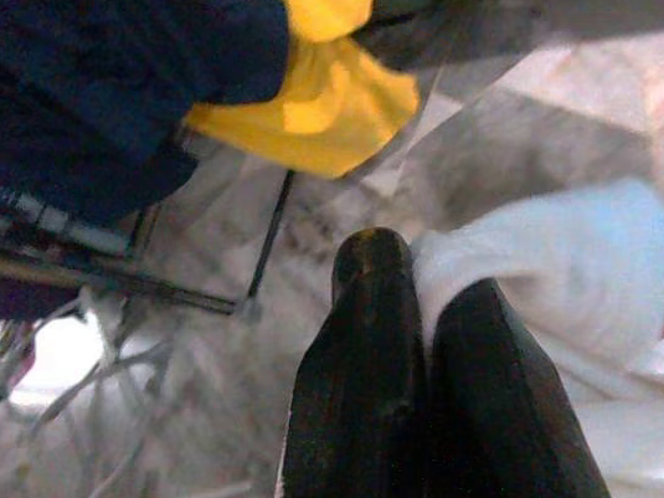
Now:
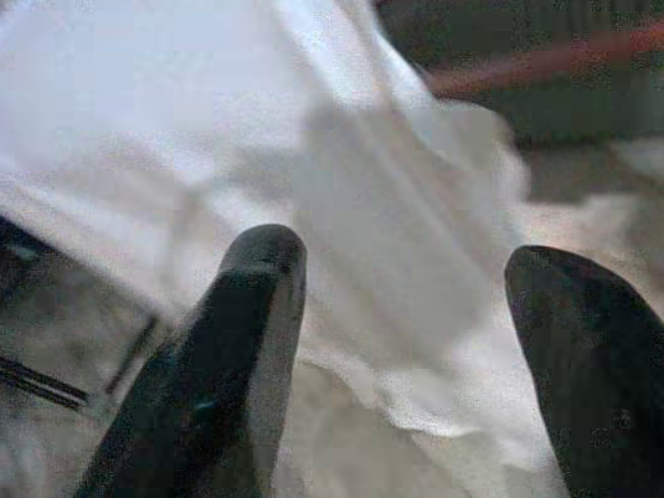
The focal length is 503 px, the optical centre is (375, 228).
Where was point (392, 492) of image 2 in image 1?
hidden
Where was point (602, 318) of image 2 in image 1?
on the gripper
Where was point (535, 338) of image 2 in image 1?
on the gripper
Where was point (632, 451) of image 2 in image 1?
on the gripper
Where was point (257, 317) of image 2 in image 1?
on the gripper
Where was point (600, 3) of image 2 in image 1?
out of view
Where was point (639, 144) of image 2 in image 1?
out of view
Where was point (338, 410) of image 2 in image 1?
hidden
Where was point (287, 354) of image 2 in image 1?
on the gripper
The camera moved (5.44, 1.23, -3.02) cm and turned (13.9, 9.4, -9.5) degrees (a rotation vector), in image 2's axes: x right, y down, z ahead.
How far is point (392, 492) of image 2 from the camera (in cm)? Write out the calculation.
In image 1: hidden, so can't triangulate
Depth ≈ 74.5 cm
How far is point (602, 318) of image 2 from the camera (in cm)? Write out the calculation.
In image 1: it moves with the camera, so can't triangulate
Depth ≈ 6.8 cm
